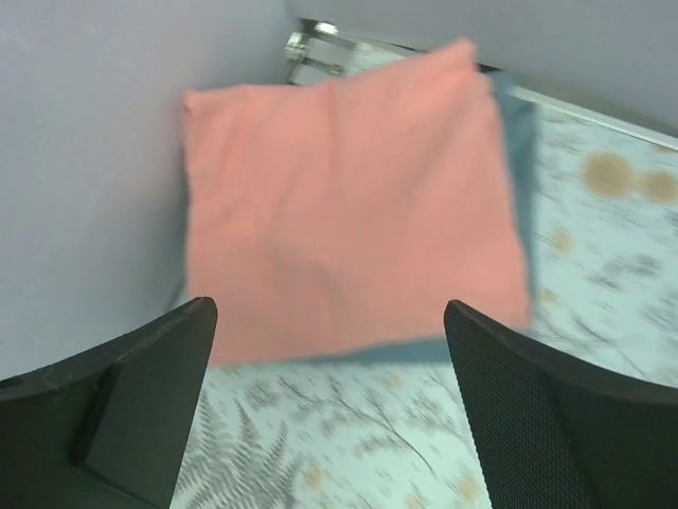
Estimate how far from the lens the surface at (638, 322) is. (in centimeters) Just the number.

30.8

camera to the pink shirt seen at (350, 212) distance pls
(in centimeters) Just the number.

29.7

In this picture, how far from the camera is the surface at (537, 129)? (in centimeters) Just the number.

34.2

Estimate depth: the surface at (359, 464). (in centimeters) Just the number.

31.7

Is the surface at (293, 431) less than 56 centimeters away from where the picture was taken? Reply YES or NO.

YES

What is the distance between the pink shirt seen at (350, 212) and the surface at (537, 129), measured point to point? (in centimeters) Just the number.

18.0

